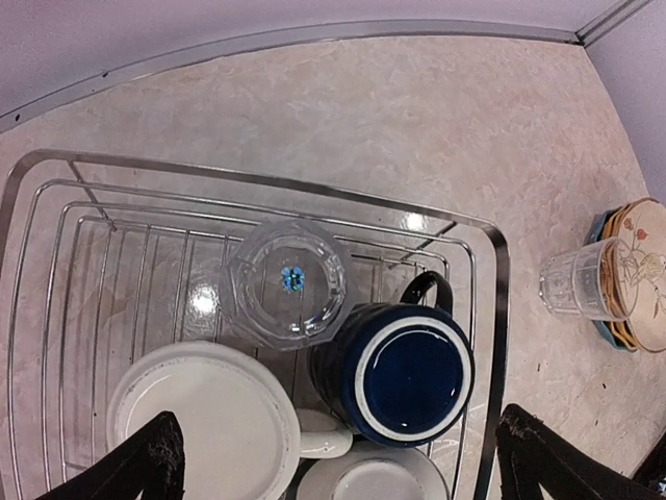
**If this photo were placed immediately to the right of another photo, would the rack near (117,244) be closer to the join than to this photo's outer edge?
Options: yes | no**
yes

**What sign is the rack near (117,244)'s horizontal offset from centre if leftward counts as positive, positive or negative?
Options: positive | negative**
positive

